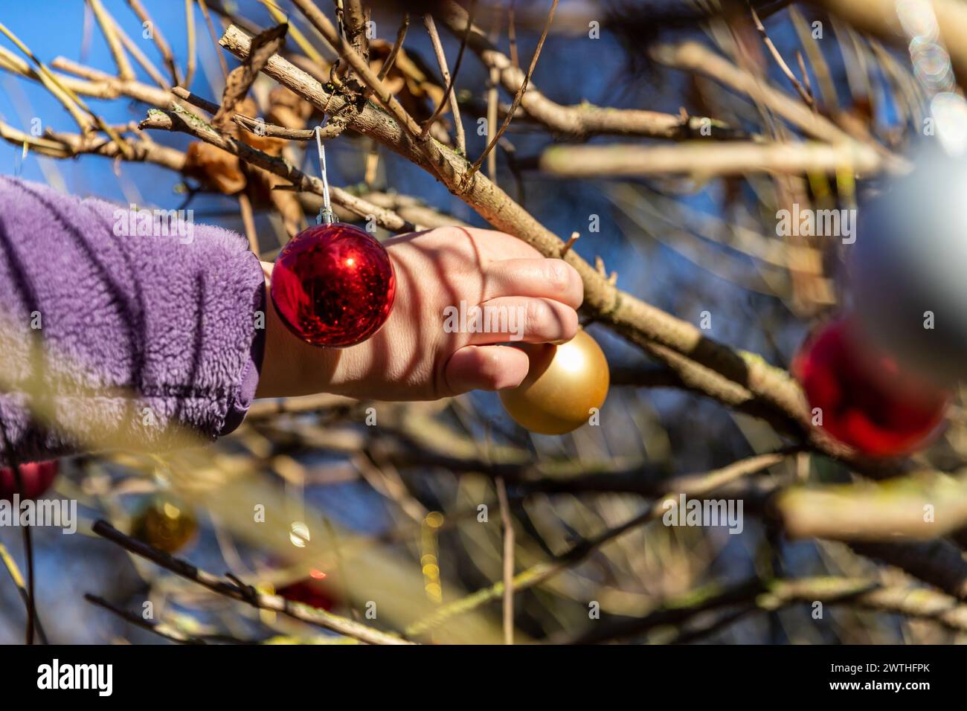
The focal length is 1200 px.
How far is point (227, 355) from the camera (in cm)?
45.6
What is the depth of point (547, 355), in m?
0.49
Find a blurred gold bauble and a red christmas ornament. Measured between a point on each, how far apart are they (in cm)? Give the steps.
Blurred gold bauble: pixel (559, 386), depth ≈ 49.0 cm
Red christmas ornament: pixel (866, 393), depth ≈ 47.7 cm
Offset in the image plane ≈ 12.2 cm
Depth offset = 49.0 − 47.7 = 1.3 cm
Total distance = √(offset in the image plane² + depth offset²) = √(12.2² + 1.3²) = 12.3 cm
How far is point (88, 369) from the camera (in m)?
0.44
